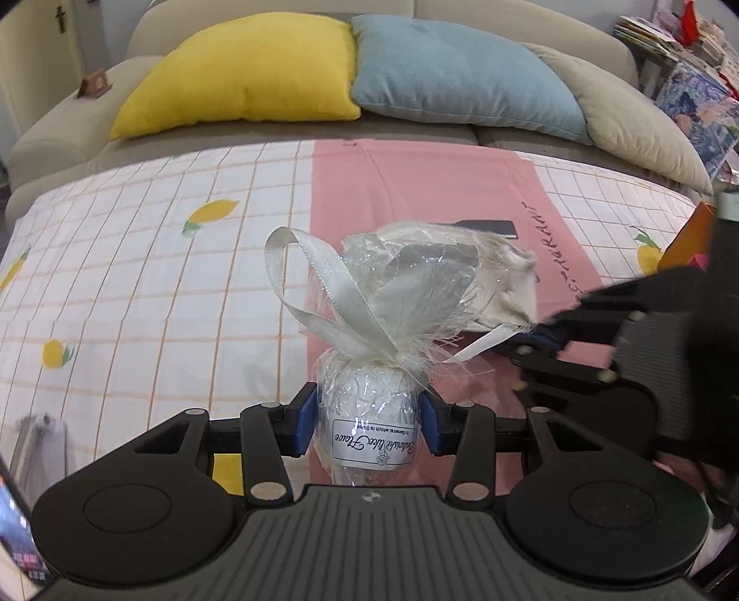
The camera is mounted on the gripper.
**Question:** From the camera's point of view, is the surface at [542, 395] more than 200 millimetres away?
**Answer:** No

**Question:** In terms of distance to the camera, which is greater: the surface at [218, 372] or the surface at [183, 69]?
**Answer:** The surface at [183, 69]

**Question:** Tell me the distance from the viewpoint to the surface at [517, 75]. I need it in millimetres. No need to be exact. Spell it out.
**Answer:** Four hundred thirty millimetres

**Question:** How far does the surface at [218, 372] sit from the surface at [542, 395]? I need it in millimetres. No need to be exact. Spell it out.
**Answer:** Two hundred six millimetres

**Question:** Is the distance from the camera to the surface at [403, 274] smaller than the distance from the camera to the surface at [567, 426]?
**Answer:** No

